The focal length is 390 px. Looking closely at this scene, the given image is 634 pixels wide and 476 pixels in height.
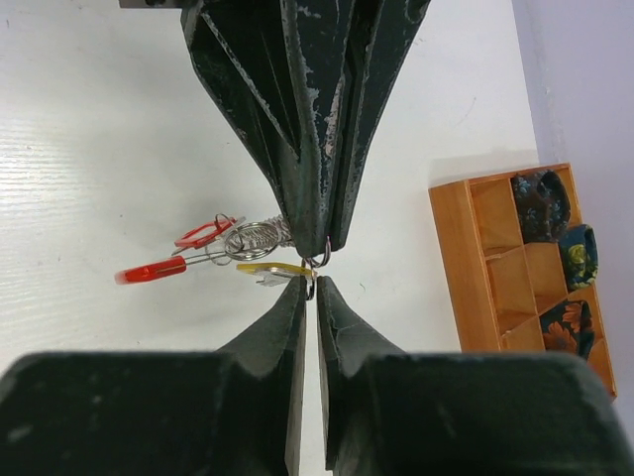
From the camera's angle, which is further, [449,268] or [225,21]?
[449,268]

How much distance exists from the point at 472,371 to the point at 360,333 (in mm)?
57

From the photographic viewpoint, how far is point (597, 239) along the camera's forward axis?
21.85 inches

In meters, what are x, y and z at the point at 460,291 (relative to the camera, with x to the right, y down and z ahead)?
(0.158, 0.057, 0.425)

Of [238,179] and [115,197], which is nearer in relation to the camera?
[115,197]

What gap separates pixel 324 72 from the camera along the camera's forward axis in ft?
0.292

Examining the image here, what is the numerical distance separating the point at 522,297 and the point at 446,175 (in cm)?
17.2

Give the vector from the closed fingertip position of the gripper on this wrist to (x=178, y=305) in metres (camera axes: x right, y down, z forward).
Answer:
(-0.096, 0.030, 0.122)

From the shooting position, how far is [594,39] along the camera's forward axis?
52.9 cm

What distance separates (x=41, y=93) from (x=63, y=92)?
0.040 ft

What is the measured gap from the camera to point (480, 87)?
51.9cm

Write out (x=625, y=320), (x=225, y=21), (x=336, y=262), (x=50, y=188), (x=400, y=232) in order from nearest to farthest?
(x=225, y=21) → (x=50, y=188) → (x=336, y=262) → (x=400, y=232) → (x=625, y=320)

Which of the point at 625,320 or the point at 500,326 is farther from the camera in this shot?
the point at 625,320

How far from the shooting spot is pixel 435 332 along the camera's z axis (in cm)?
41.7

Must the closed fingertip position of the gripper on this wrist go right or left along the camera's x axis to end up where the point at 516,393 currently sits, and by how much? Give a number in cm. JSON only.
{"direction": "right", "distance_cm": 1.8}

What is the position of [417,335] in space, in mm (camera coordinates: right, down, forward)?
(105, 100, 402)

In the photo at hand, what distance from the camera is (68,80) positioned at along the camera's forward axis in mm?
248

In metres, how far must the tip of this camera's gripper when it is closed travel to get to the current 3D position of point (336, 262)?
0.204

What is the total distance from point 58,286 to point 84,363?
0.244m

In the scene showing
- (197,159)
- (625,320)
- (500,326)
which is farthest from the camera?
(625,320)

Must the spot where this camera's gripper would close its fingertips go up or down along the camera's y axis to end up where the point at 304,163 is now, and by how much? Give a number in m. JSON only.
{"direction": "up", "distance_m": 0.039}

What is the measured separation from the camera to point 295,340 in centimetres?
8.5

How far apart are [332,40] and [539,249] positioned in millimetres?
510

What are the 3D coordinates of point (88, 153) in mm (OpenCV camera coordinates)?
(-149, -56, 250)

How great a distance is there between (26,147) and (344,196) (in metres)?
0.221

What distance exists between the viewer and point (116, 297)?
0.823 feet

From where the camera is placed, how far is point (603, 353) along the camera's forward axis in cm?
54.3
